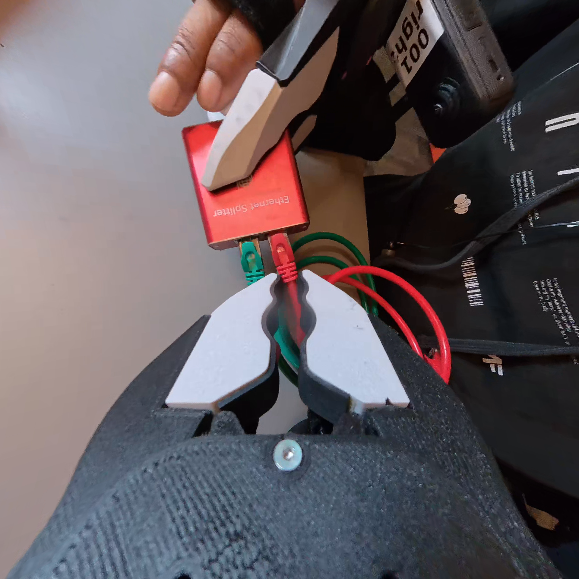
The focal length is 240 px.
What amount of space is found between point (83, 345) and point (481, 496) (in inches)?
7.40

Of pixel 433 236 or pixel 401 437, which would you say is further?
pixel 433 236

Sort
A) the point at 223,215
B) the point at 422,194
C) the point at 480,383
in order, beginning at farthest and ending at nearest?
the point at 422,194 > the point at 480,383 > the point at 223,215

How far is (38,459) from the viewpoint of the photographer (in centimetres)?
13.0

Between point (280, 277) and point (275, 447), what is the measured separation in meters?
0.088

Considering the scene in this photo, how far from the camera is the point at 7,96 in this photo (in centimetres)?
14.6

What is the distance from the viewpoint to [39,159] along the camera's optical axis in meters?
0.148

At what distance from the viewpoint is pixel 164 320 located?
6.57 inches

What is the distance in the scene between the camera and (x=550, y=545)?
0.329 metres

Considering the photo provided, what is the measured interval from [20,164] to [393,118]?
347 millimetres

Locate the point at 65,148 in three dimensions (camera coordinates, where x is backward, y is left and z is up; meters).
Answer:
(-0.155, 0.143, 0.090)

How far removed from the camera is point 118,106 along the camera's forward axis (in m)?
0.173

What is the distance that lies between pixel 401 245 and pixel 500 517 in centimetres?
22.7

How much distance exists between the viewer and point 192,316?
175 mm

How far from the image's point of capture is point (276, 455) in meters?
0.051

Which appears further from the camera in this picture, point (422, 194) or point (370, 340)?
point (422, 194)

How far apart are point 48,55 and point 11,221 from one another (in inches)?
4.54

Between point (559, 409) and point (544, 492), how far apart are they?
75 millimetres

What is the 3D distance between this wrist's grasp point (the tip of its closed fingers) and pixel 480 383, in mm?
195

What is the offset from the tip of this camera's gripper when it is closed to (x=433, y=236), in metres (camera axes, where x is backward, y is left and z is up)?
(-0.087, -0.138, 0.041)

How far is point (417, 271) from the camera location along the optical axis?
0.749 ft

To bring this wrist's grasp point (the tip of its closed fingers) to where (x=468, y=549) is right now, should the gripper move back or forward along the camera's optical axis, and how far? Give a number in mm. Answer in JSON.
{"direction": "back", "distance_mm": 105}

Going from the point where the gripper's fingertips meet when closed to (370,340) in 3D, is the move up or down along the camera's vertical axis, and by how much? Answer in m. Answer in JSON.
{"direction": "down", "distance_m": 0.026}

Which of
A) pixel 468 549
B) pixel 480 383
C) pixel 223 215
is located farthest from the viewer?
pixel 480 383

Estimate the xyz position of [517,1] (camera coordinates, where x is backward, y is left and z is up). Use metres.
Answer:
(-0.220, -0.207, 0.261)

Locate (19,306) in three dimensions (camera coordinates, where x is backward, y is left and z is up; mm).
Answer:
(-135, 150, -9)
